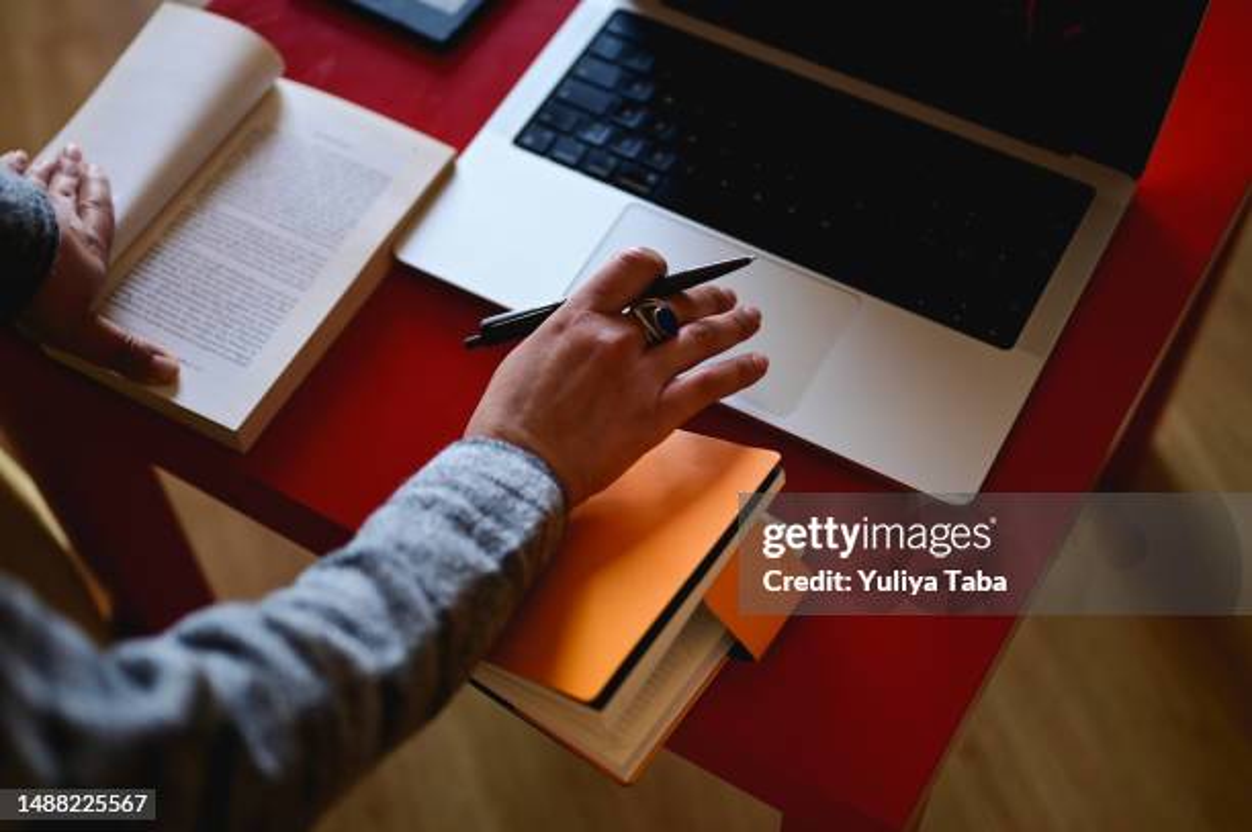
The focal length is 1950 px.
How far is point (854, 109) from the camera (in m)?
1.014
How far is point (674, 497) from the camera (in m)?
0.878
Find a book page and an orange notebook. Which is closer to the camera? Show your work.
Book page: at (269, 244), depth ≈ 98.0 cm
Orange notebook: at (639, 604), depth ≈ 84.3 cm
Compare the depths: 84.3 < 98.0
Closer to the camera: orange notebook
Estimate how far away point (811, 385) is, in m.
0.944
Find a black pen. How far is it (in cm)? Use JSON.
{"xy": [541, 313], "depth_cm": 92.6}
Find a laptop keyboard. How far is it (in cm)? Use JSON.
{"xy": [811, 176], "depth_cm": 99.0}
